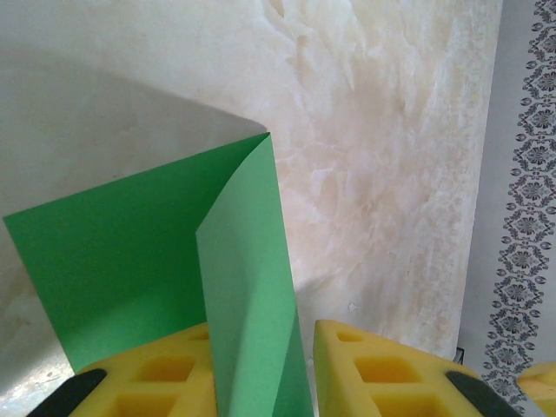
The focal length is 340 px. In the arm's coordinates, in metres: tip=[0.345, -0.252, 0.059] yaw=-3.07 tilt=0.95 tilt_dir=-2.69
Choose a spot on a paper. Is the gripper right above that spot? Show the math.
Paper: pixel (122, 255)
Spot straight below the gripper: (178, 297)
Error right in the image ≈ -0.019 m
Error up in the image ≈ 0.019 m
Image right, in the arm's axes = (cos(yaw), sin(yaw)) = (cos(-3.07), sin(-3.07)) = (-0.997, -0.072)
Image up, in the arm's axes = (-sin(yaw), cos(yaw)) = (0.072, -0.997)
Move = error right × image right + error up × image up = -0.019 × (-0.997, -0.072) + 0.019 × (0.072, -0.997) = (0.020, -0.018) m
Goal = tip + move = (0.345, -0.252) + (0.020, -0.018) = (0.365, -0.270) m
Length of the move = √(0.020² + (-0.018)²) = 0.027 m
Lined up (within 0.02 m)? 0.027 ≥ 0.02, so no
